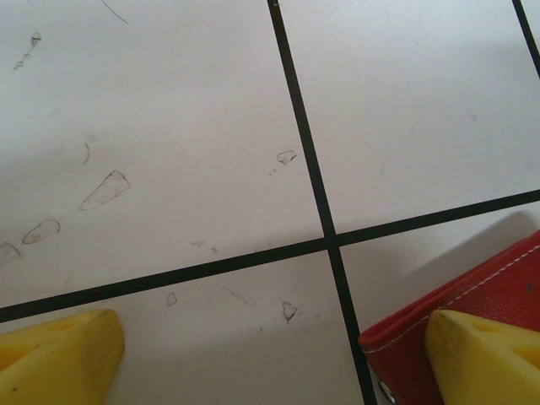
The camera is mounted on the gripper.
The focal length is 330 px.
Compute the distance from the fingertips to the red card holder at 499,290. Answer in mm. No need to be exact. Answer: 68 mm
